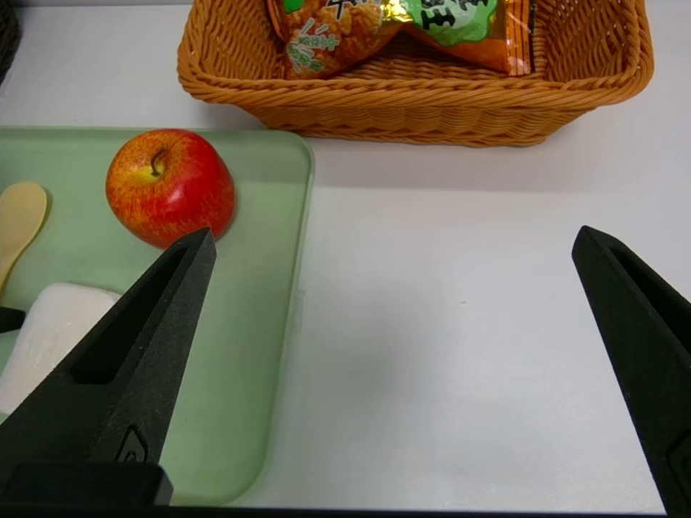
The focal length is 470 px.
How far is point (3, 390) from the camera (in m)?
0.283
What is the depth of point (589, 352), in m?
0.288
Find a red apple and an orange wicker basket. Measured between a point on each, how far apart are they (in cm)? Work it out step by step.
Red apple: at (170, 195), depth ≈ 28.2 cm
Orange wicker basket: at (414, 98), depth ≈ 27.3 cm
Gap in the image plane ≈ 15.6 cm
Depth gap = 28.2 − 27.3 = 0.9 cm
Total distance = √(gap in the image plane² + depth gap²) = √(15.6² + 0.9²) = 15.6 cm
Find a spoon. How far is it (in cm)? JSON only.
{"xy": [20, 206], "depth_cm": 36.5}
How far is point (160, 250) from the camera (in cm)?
34.3
